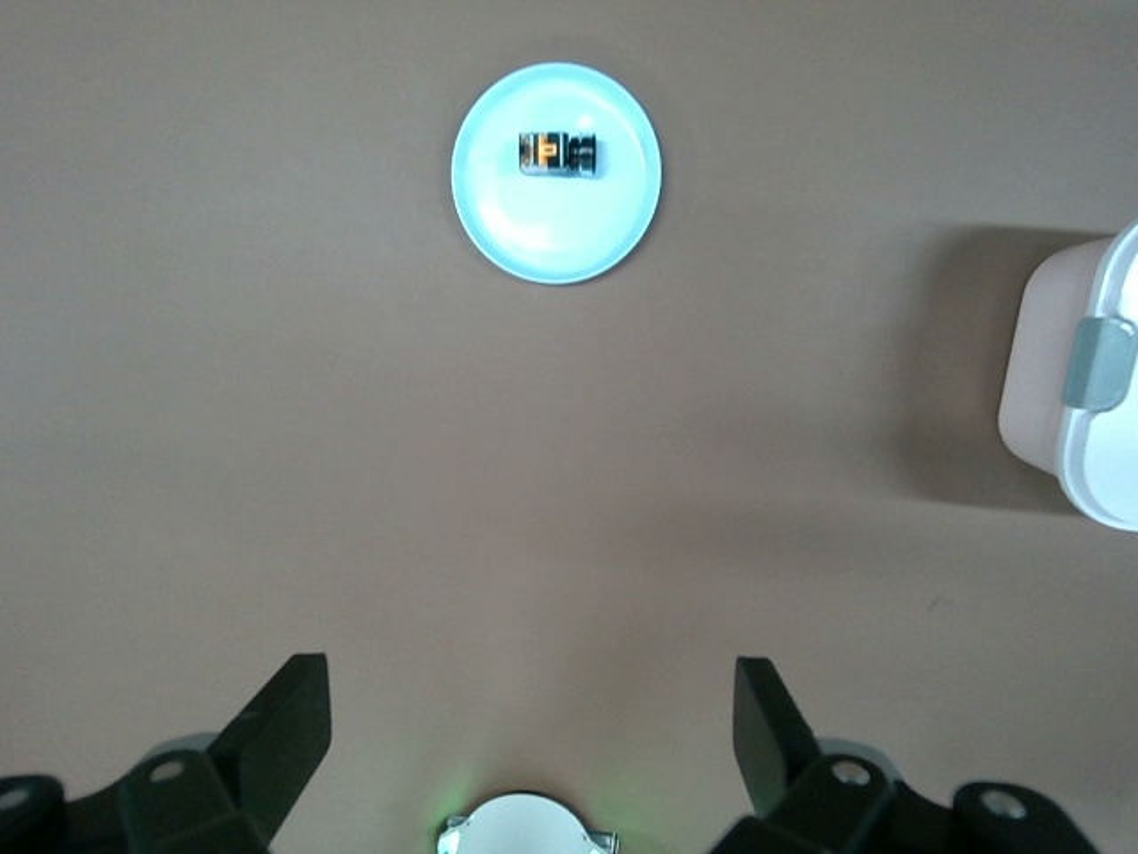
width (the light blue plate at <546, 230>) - 18.4 centimetres.
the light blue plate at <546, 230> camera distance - 62.4 centimetres.
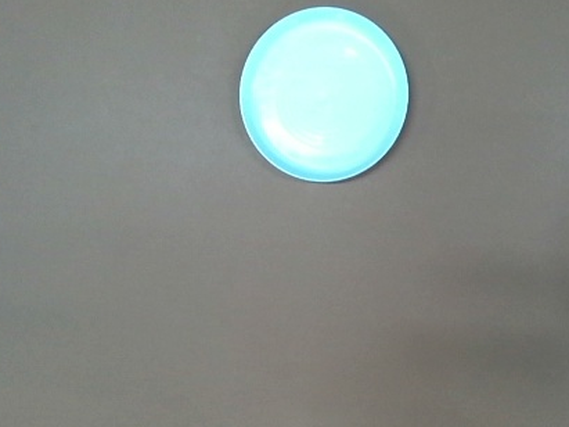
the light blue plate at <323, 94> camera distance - 59.3 centimetres.
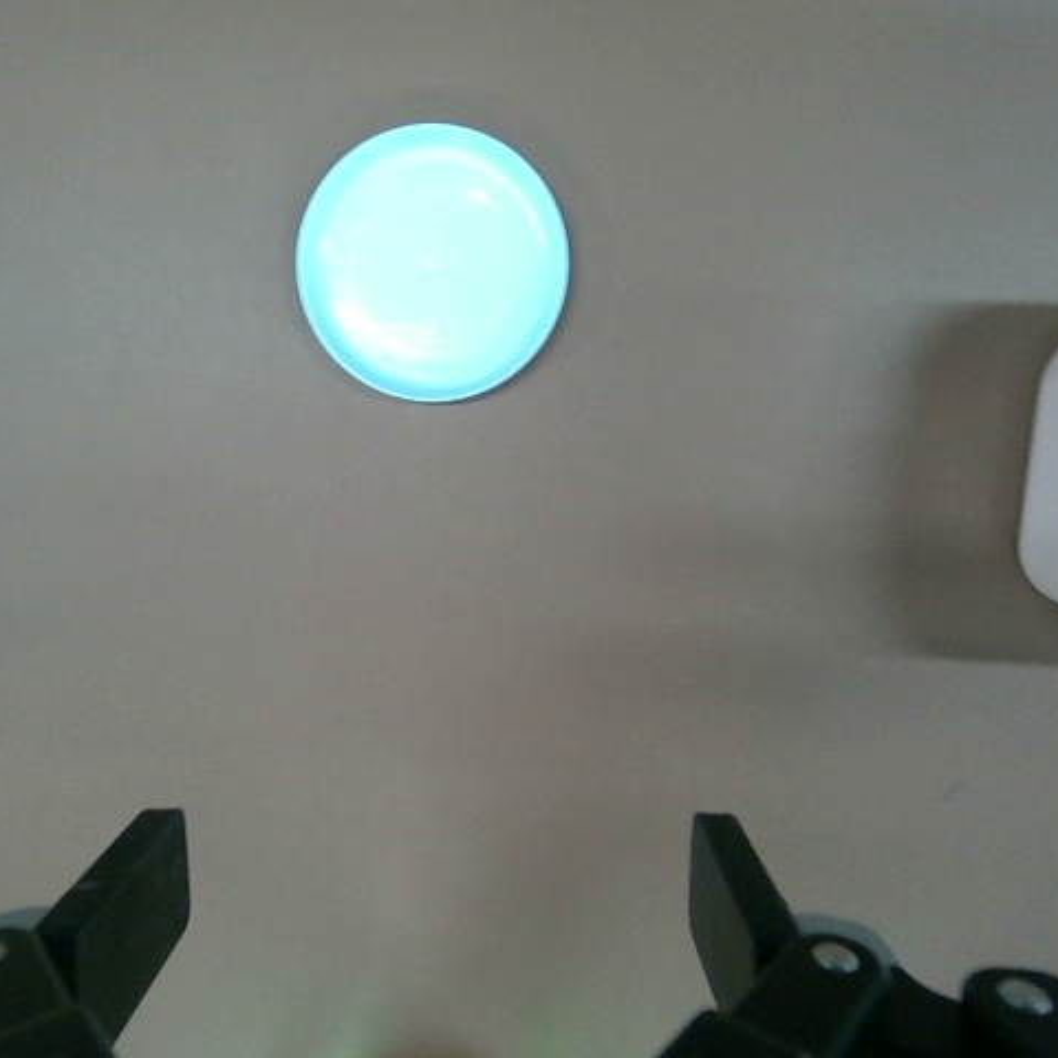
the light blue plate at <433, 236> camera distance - 59.0 centimetres.
